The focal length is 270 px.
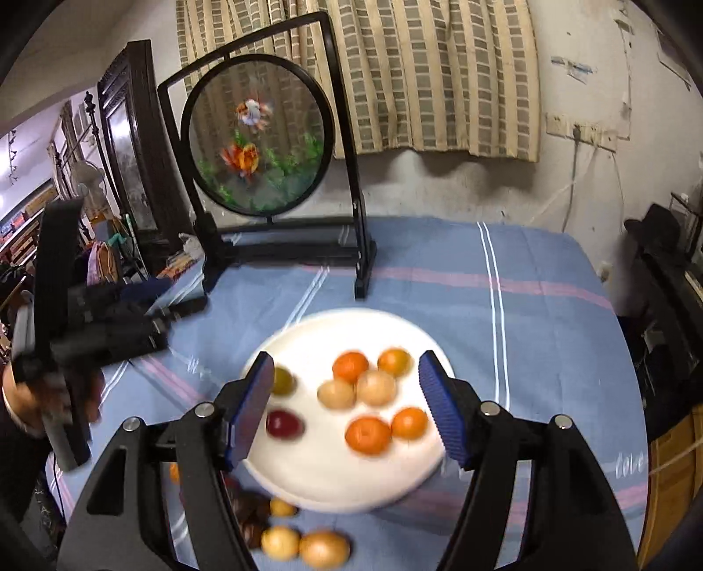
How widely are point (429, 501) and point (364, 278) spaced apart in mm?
342

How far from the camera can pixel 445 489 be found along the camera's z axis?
0.195 metres

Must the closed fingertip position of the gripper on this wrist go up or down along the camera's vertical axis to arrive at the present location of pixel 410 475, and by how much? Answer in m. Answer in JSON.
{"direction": "down", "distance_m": 0.138}

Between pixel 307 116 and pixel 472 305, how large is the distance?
369 mm

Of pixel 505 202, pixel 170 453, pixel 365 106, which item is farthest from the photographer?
pixel 505 202

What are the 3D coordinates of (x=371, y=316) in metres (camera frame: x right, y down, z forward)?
(0.031, 0.040, 0.360)

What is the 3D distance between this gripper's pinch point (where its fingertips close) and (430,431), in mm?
177

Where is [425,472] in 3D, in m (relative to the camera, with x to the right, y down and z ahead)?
(0.069, 0.166, 0.193)

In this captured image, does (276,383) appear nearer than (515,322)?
Yes

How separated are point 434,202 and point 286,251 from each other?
74.1cm

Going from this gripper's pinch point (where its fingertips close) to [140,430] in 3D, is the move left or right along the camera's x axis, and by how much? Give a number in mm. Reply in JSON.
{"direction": "left", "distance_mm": 61}

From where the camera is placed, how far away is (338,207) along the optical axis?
3.728 ft

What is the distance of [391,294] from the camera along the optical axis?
427 millimetres

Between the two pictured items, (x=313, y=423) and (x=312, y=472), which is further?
(x=313, y=423)

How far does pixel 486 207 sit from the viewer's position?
3.070 feet

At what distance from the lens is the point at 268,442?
10.18 inches

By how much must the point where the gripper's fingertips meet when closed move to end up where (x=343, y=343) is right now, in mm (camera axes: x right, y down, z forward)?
(-7, 40, 228)

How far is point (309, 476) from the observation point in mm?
227

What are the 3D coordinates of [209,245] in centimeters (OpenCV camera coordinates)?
(-30.2, -9.0, 53.2)

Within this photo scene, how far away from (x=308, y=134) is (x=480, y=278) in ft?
1.150

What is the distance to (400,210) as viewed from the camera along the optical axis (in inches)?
43.16

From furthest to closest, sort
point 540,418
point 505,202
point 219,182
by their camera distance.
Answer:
1. point 505,202
2. point 219,182
3. point 540,418

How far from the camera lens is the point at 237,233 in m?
0.504

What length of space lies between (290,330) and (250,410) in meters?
0.288

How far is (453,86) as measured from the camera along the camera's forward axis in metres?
0.652

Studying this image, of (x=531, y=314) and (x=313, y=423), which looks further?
(x=531, y=314)

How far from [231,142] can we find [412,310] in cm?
40.6
